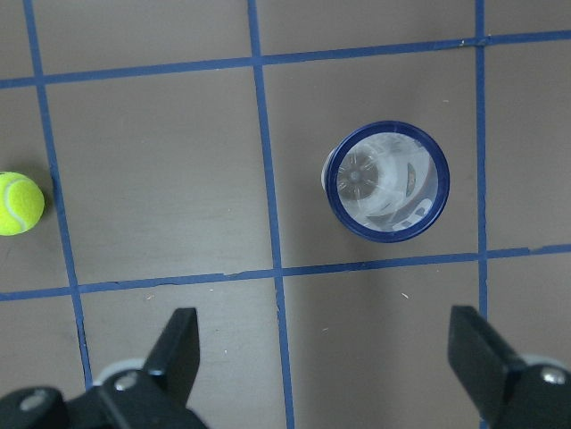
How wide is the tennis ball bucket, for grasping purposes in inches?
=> 3.8 inches
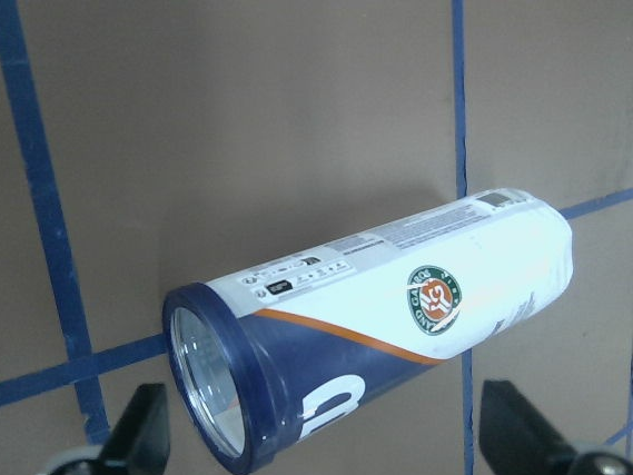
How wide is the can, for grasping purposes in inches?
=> 2.7 inches
